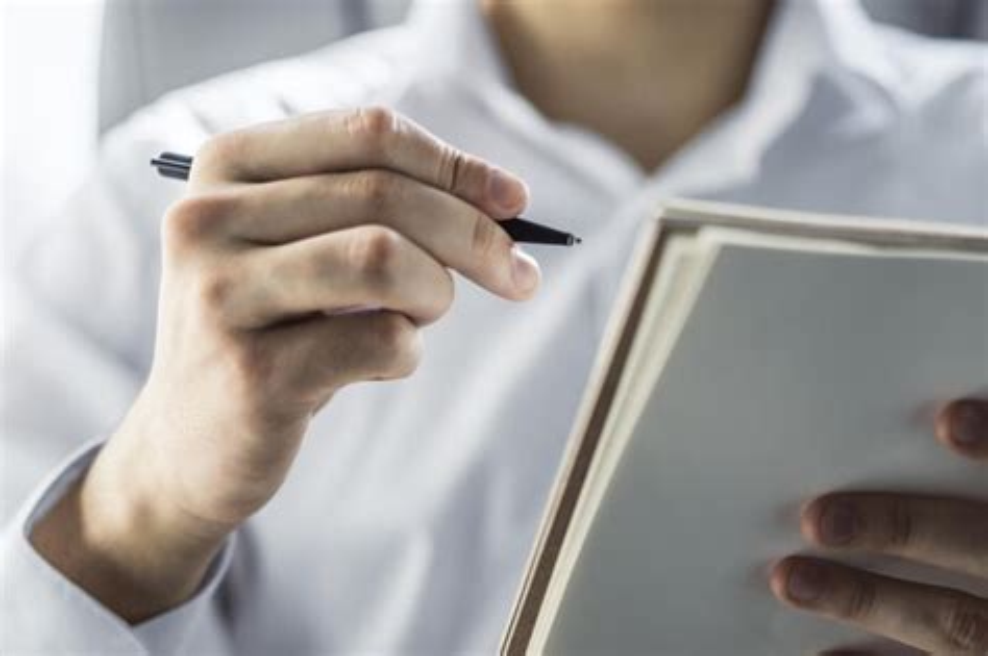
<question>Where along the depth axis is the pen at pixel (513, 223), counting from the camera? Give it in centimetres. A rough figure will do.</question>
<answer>~60cm</answer>
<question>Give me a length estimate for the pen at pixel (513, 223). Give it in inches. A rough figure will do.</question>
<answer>~5in</answer>
